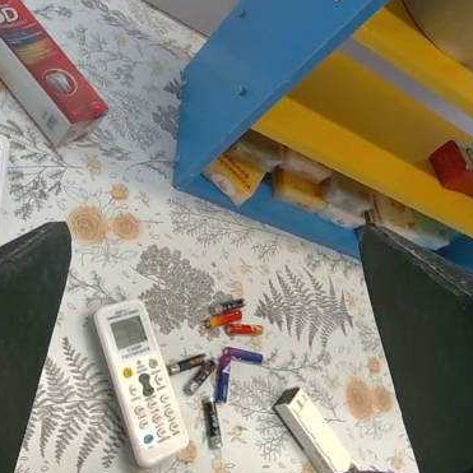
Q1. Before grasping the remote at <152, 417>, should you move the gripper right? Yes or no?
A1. No

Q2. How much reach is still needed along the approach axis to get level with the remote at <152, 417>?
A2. ~2.5 centimeters

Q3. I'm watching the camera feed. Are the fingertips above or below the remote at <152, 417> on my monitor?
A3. Above

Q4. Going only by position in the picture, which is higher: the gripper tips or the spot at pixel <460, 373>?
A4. The gripper tips

